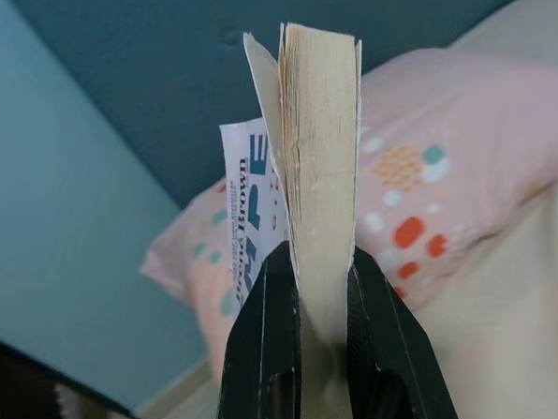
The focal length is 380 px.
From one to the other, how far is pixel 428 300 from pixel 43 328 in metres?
0.760

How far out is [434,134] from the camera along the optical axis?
0.437 meters

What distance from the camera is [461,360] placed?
37.1 centimetres

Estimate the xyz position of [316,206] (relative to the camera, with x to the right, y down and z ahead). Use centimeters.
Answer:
(0.8, -0.1, 8.2)

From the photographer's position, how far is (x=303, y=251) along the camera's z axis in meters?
0.080

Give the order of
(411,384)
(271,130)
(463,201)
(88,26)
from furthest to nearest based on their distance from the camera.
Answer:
1. (88,26)
2. (463,201)
3. (271,130)
4. (411,384)

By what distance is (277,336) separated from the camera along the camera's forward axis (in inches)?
2.67

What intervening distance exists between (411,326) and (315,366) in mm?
22

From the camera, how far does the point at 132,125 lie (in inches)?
22.64

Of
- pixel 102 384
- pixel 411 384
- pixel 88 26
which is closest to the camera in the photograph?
pixel 411 384

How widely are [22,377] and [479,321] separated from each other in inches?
35.15

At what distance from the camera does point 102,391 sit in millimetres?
884

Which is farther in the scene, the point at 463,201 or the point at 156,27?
the point at 156,27

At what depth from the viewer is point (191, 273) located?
0.471 metres

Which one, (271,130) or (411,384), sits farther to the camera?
(271,130)

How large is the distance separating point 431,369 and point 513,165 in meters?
0.421

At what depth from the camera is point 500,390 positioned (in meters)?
0.338

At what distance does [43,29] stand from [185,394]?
0.859 meters

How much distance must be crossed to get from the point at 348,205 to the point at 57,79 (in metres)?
0.639

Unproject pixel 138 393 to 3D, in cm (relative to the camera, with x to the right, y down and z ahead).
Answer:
(-33.8, 44.1, 92.8)

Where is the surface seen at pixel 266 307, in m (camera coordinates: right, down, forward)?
(-0.002, 0.019, 0.073)

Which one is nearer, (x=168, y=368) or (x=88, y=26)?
(x=88, y=26)

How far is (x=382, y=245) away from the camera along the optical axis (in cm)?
39.2
